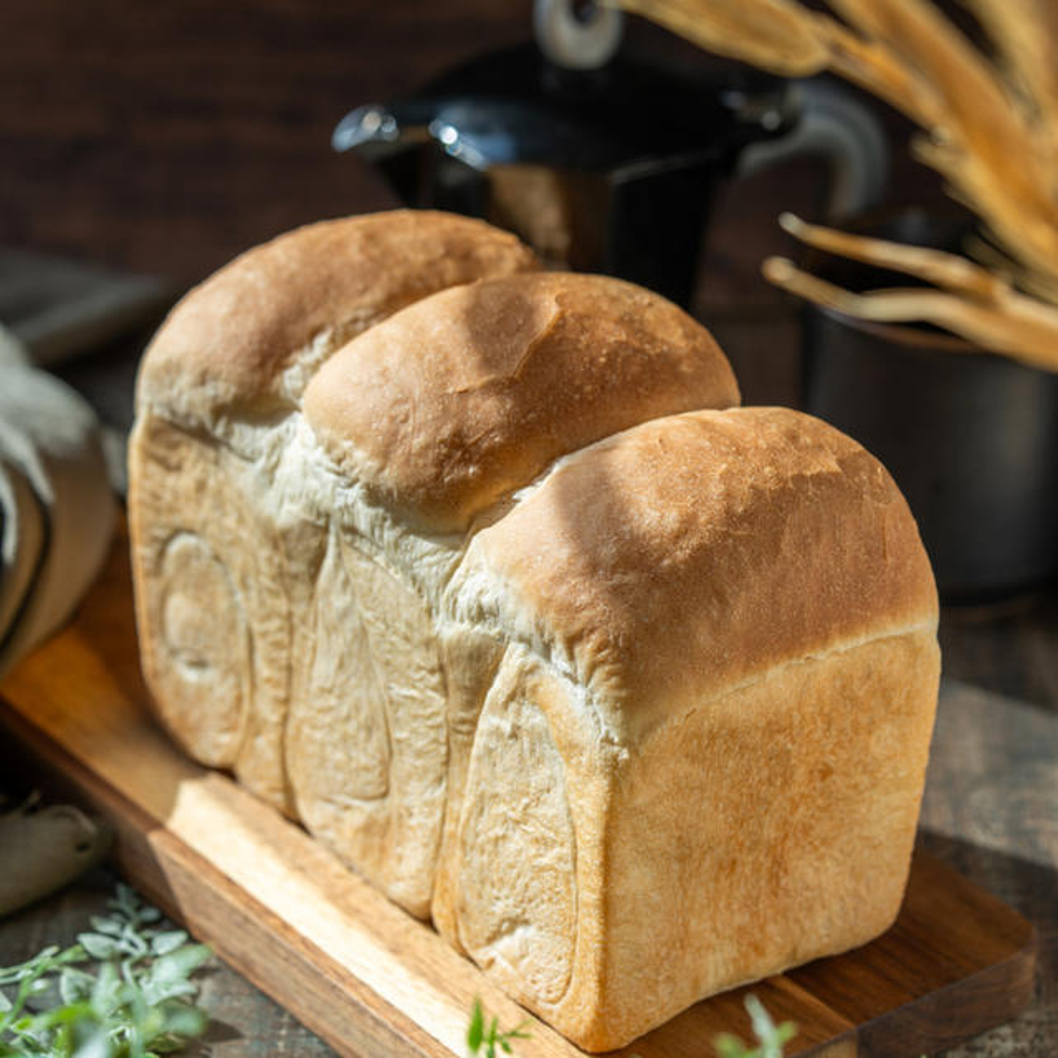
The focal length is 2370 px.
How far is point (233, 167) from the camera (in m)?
0.912
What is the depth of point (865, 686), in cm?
47.7
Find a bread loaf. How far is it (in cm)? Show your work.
Position in the image: (533, 617)
Endpoints: (176, 313), (890, 921)
Span in pixels = sqrt((890 - 176)^2 + (921 - 313)^2) = 938 px
True span ≈ 19.1 cm
Distance from the camera = focal length * true span / span in pixels = 2370 * 19.1 / 938 = 48.3 cm
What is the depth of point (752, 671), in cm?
45.3
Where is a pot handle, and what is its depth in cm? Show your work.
Position in the image: (830, 142)
Endpoints: (791, 101), (885, 184)
Span in pixels = sqrt((885 - 791)^2 + (184 - 101)^2) = 125 px
True span ≈ 3.9 cm
Distance from the camera = focal length * true span / span in pixels = 2370 * 3.9 / 125 = 73.9 cm
